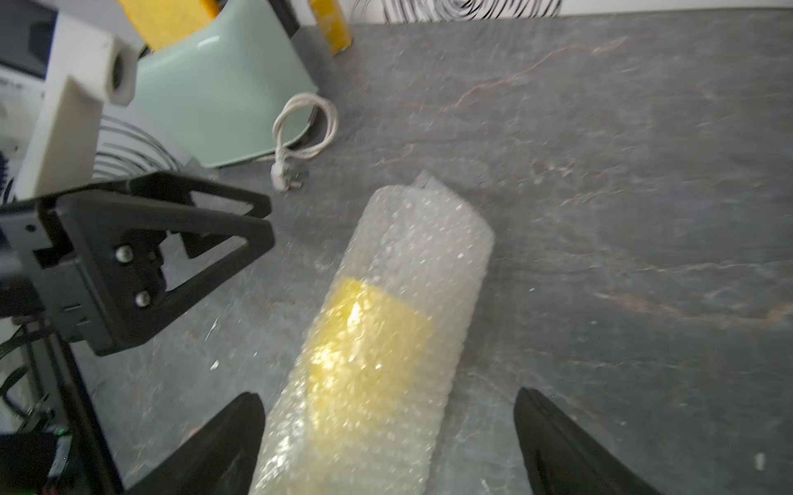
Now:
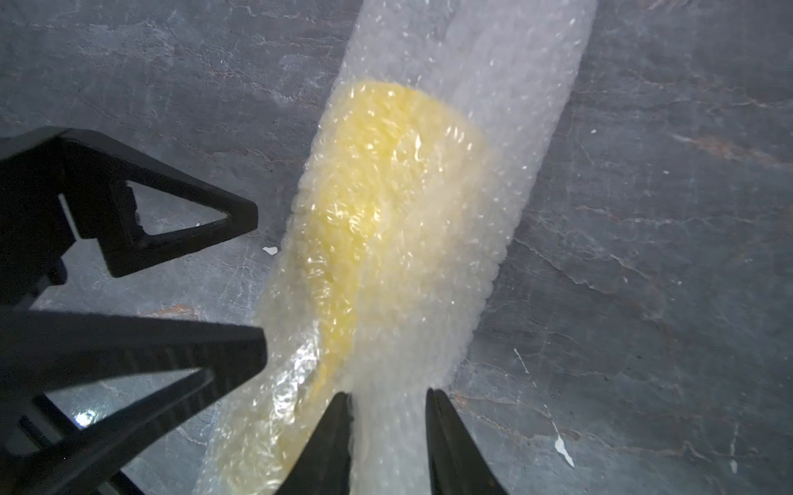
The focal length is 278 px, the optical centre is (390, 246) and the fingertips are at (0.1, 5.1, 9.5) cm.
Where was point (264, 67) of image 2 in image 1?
[312, 246]
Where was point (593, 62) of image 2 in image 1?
[525, 240]
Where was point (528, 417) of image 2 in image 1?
out of view
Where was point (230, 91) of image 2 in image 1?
[290, 262]
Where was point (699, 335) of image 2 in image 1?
[655, 480]
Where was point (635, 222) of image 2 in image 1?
[575, 364]
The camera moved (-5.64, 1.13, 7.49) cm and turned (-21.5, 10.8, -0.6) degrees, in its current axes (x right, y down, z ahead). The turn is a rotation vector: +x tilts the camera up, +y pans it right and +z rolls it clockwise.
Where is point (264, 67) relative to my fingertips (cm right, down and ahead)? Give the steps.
Match in image 1: (312, 246)
Lens distortion: small, but non-square pixels can throw off triangulation
Depth by eye: about 22.2 cm
Right of the camera: about -10.1 cm
Down from the camera: about -13.4 cm
From the fingertips = (right, down, depth) - fingertips = (-10.1, -13.4, 22.2) - (0.1, 5.1, 9.5) = (-10.2, -18.5, 12.7) cm
Between the fingers? no
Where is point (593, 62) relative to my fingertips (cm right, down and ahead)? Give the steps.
Match in image 1: (525, 240)
Lens distortion: small
Corrected for the turn = (525, 240) rotated by (21.5, -10.8, 0.6) degrees = (473, 135)
Parallax in x = 473 - 593 = -120 px
Pixels from centre = 473 - 390 = 83 px
Depth = (focal length * move right - pixels from centre * move ahead) / parallax = (278 * (-5.64) - 83 * 7.49) / (-120) = (-1567.92 - 621.67) / (-120) = -2189.59 / (-120) = 18.2 cm
Right of the camera: about 13.4 cm
Down from the camera: about -11.3 cm
From the fingertips = (right, down, depth) - fingertips = (13.4, -11.3, 18.2) - (0.1, 5.1, 9.5) = (13.3, -16.4, 8.7) cm
Between the fingers? no
